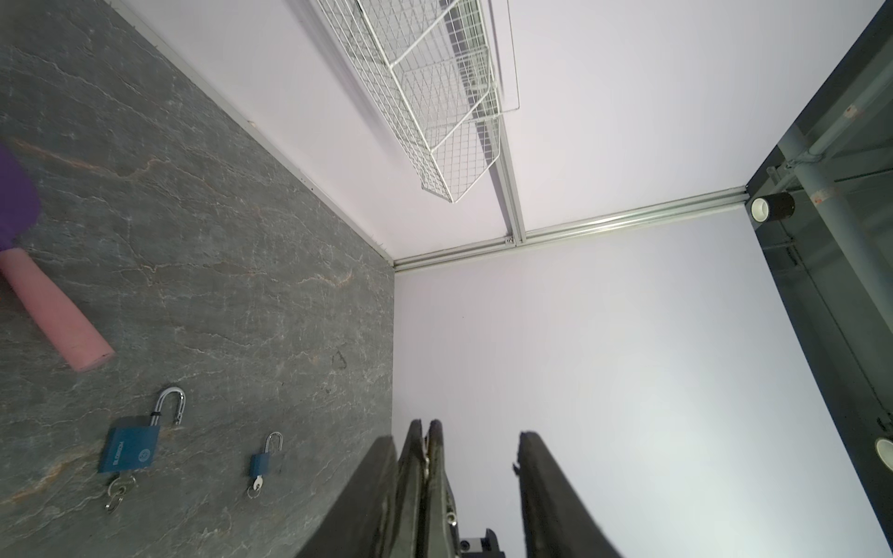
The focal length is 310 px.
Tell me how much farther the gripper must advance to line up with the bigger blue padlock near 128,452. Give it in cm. 13.4 cm.
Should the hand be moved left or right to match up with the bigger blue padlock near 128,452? Left.
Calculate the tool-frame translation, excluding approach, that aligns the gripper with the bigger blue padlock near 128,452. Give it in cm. 29.9 cm to the left, 18.1 cm down.
